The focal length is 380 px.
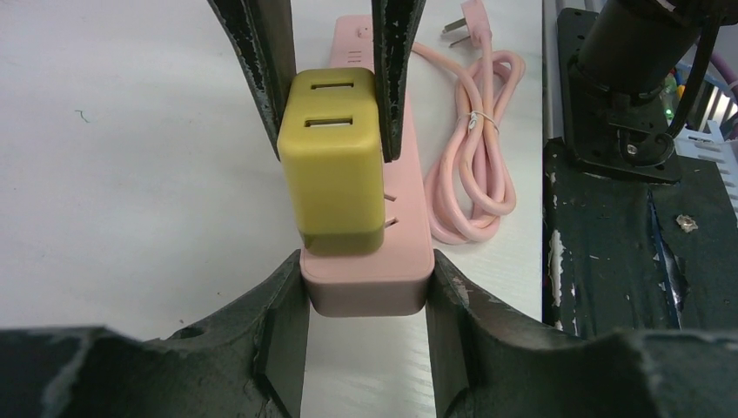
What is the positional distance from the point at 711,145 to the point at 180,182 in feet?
1.182

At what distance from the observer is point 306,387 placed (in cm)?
16.7

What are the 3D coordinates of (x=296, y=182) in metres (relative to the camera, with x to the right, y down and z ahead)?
(-0.020, -0.007, 0.098)

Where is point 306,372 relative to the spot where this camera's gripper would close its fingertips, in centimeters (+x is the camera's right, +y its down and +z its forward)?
(-2.9, 5.5, 2.1)

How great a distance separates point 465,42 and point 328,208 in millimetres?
275

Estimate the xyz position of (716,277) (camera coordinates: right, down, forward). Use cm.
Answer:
(18.7, 3.7, 20.4)

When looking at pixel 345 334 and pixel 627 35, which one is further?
pixel 627 35

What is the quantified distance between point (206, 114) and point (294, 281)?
0.194 metres

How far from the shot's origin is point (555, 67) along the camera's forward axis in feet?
1.008

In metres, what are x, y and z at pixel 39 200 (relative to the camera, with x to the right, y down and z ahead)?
(-0.192, -0.006, 0.213)

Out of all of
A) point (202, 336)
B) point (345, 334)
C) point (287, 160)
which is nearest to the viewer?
point (202, 336)

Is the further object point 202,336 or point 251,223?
point 251,223

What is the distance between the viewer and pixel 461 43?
31.9 cm

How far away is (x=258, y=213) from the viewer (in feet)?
0.707

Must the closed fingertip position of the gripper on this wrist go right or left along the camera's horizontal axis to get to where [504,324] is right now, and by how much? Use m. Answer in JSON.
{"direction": "right", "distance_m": 0.029}

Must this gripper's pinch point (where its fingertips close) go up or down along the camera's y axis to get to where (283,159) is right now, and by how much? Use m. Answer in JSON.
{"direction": "up", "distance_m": 0.031}

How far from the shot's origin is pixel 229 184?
0.741ft

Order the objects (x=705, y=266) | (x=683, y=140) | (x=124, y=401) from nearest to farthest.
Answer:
(x=124, y=401), (x=705, y=266), (x=683, y=140)

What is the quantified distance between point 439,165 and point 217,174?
0.134 meters

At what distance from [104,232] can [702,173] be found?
1.210 feet

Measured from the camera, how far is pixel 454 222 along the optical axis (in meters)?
0.196

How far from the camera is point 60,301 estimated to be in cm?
18.1

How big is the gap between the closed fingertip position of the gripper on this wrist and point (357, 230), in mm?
40

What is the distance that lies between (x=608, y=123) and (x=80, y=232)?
33.1 cm

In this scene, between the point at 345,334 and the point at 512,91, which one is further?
the point at 512,91

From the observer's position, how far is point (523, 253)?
210 millimetres

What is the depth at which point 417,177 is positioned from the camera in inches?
5.51
